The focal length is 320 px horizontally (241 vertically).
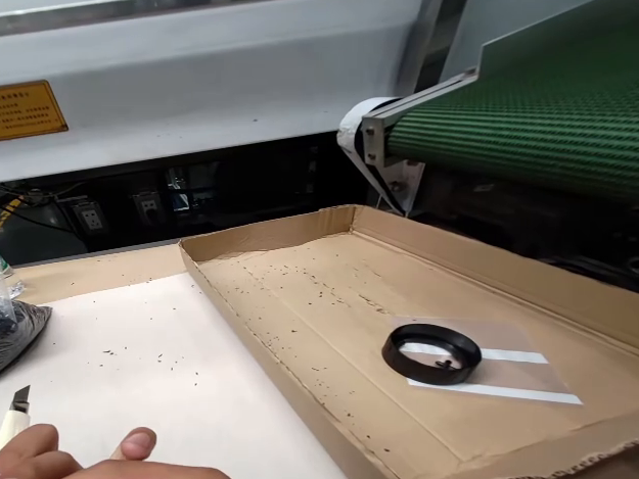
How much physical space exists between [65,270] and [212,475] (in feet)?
1.73

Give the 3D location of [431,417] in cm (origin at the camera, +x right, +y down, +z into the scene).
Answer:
(9.2, 19.6, 28.9)

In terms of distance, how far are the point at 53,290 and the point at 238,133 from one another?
0.46 metres

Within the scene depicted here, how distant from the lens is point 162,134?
505mm

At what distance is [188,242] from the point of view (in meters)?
0.45

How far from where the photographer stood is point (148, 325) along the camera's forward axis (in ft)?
1.15

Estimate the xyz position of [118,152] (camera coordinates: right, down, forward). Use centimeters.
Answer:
(-31.3, -19.4, 48.7)

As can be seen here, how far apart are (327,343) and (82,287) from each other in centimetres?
38.2

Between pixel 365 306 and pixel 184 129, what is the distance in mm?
438

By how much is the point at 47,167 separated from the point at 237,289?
405 millimetres

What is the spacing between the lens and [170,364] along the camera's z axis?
0.29m

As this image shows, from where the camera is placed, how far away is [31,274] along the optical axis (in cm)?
43.3

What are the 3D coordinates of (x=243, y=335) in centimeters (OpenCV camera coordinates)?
(-7.7, 14.2, 34.5)

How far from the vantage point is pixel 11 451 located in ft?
0.28

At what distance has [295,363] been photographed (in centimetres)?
31.7

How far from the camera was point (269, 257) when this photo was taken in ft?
1.74

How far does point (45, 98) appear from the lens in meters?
0.40
